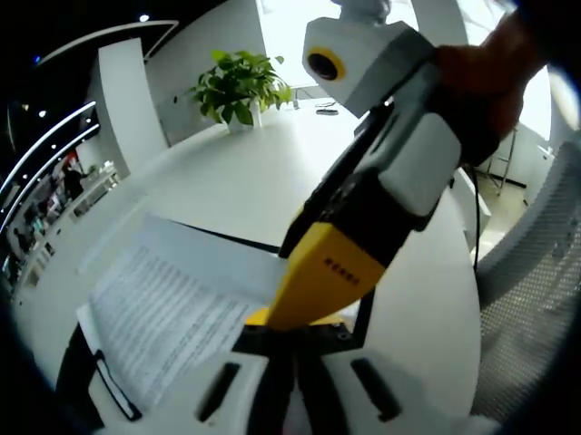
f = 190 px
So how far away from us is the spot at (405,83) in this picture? The spot at (405,83) lies at roughly 6.4 centimeters from the camera.
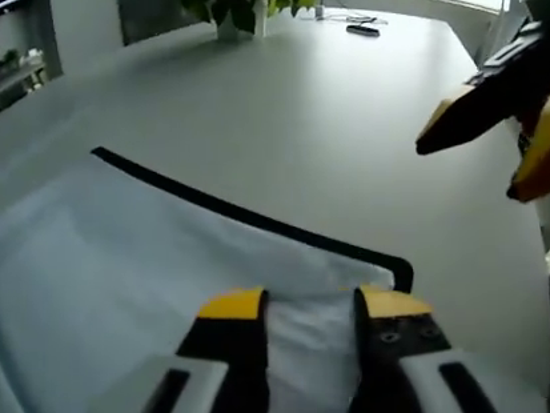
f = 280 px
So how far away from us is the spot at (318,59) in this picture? The spot at (318,59) lies at roughly 44.0 centimeters from the camera.
